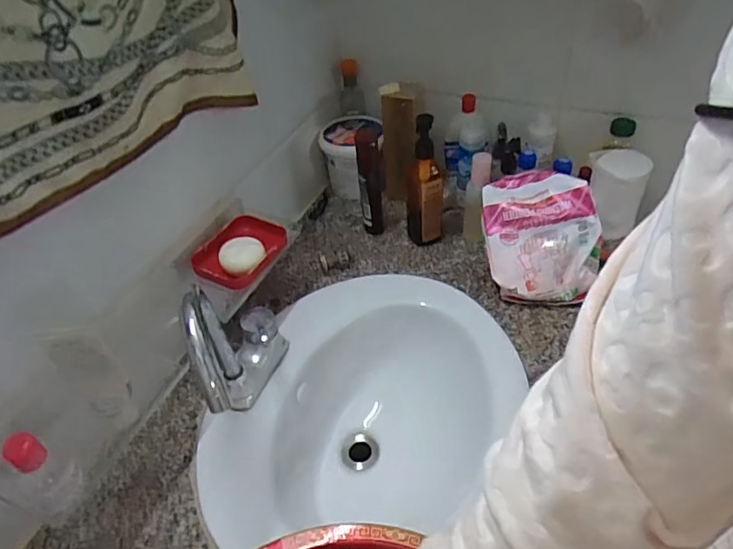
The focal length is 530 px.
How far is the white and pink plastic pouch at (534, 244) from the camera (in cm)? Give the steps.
Edge pixels: (541, 169), (541, 302)
Physical size ≈ 21.0 cm
Size in the image = 302 - 169 = 133 px
Distance from the camera = focal length × physical size / size in the image = 530 × 21.0 / 133 = 83.7 cm
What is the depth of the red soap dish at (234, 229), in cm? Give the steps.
Edge pixels: (208, 280), (274, 223)
Physical size ≈ 12.9 cm
Size in the image = √((274 - 208)² + (280 - 223)²) = 87 px
Distance from the camera = focal length × physical size / size in the image = 530 × 12.9 / 87 = 78.6 cm
